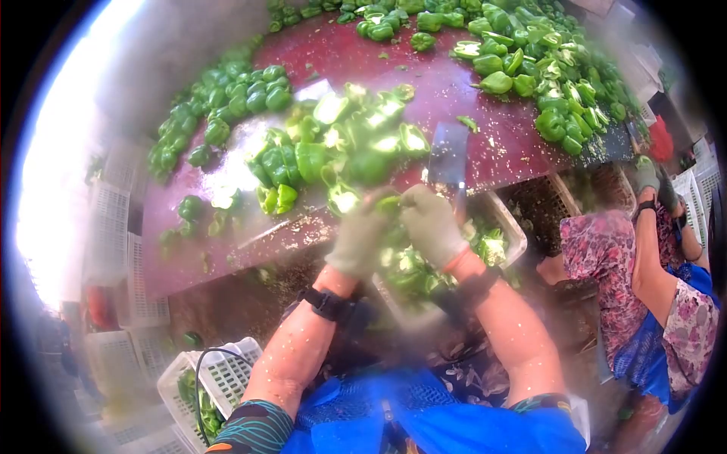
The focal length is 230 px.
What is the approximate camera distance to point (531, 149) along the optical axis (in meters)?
0.45

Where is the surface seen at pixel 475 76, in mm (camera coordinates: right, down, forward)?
(304, -485, 500)

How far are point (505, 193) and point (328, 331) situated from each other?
0.76 meters

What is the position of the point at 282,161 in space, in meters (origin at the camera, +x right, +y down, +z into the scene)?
(-0.203, -0.184, 0.484)

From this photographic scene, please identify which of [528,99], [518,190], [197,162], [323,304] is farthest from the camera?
[518,190]

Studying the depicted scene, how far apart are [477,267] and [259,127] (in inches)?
27.23

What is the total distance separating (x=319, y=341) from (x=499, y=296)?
0.24 meters

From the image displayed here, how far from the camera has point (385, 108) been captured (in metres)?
0.49

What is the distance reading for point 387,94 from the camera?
1.609 ft

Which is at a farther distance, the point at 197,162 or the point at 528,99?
the point at 197,162

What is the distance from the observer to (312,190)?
0.53m

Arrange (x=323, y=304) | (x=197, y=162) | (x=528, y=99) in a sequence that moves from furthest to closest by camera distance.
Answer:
(x=197, y=162) > (x=528, y=99) > (x=323, y=304)

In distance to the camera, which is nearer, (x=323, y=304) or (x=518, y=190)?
(x=323, y=304)

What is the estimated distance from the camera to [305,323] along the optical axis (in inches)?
11.17

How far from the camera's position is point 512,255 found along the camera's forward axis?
1.495ft

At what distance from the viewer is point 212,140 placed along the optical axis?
22.15 inches

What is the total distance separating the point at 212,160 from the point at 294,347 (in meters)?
0.69

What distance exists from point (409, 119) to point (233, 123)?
57.5 cm

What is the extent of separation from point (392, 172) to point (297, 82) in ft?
1.54

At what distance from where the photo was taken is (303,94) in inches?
22.87

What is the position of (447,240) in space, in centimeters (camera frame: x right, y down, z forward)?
(9.5, -0.3, 28.1)

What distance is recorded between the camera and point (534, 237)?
0.70m

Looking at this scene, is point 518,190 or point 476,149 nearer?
point 476,149
